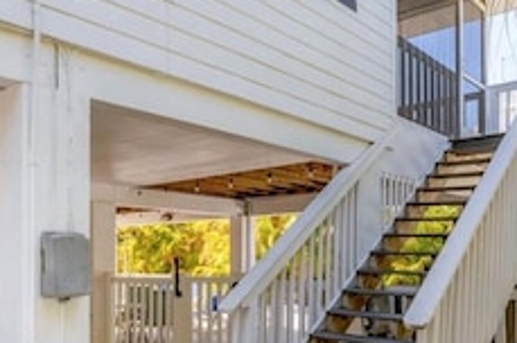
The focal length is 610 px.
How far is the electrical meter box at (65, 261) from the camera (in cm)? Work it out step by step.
Opposite edges: (64, 231), (64, 300)
Physical size ≈ 35.7 cm
Apparent size = 300 − 231 = 69 px
Depth = focal length × physical size / apparent size = 610 × 35.7 / 69 = 315.6 cm
